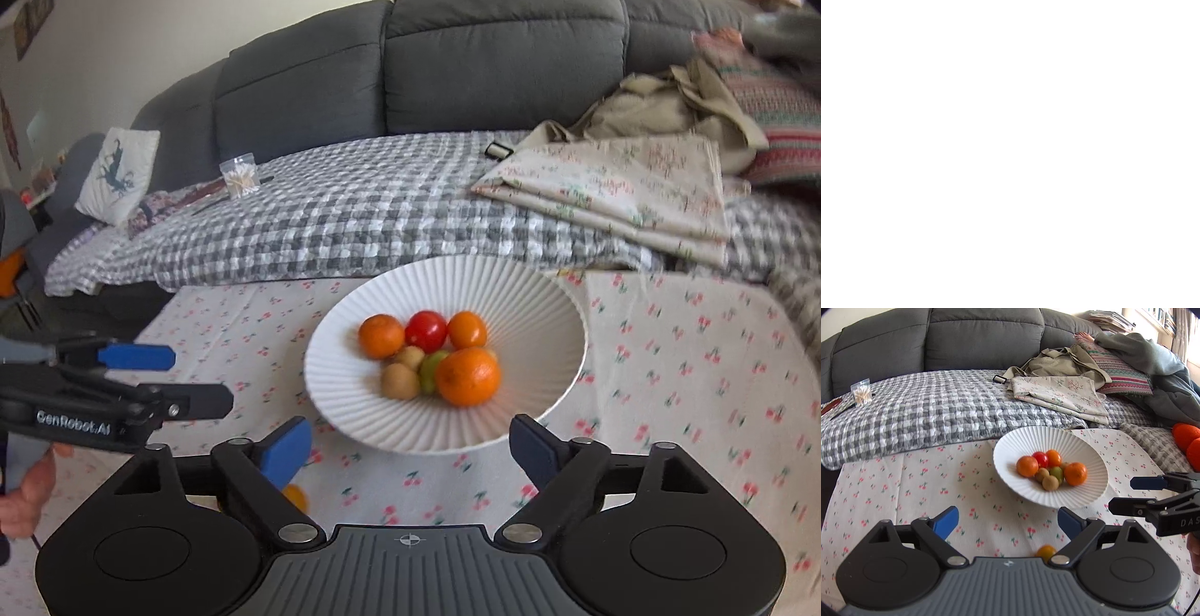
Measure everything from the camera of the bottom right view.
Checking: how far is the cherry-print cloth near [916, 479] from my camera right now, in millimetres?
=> 293 mm
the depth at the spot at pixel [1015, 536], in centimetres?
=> 23.6 cm
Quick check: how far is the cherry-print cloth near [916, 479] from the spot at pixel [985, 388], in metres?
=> 0.338 m
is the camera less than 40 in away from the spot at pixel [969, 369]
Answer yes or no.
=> yes
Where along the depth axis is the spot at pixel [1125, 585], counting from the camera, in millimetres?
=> 39 mm
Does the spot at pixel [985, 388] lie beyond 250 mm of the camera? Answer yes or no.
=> yes
